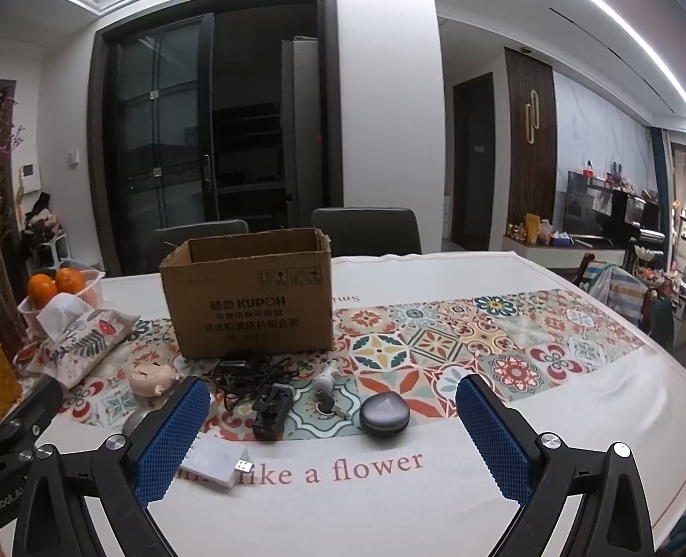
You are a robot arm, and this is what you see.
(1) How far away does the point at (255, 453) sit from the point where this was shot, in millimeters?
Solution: Approximately 256 millimeters.
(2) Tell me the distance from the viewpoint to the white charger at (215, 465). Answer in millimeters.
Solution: 220 millimeters.
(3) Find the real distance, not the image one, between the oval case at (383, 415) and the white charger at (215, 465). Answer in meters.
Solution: 0.17 meters or so.
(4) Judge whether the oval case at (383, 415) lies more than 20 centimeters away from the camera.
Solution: Yes.
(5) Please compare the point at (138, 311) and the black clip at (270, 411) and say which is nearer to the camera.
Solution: Closer: the black clip at (270, 411)
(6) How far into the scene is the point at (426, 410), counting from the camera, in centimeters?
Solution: 31 centimeters or so.
